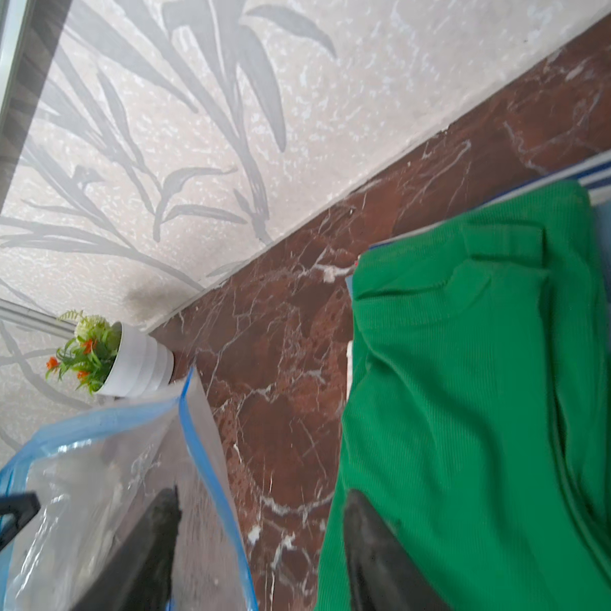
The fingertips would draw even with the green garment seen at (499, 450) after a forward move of 76 millimeters.
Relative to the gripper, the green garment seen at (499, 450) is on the right.
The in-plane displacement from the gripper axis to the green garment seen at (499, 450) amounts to 135 millimeters to the right and 64 millimeters down.
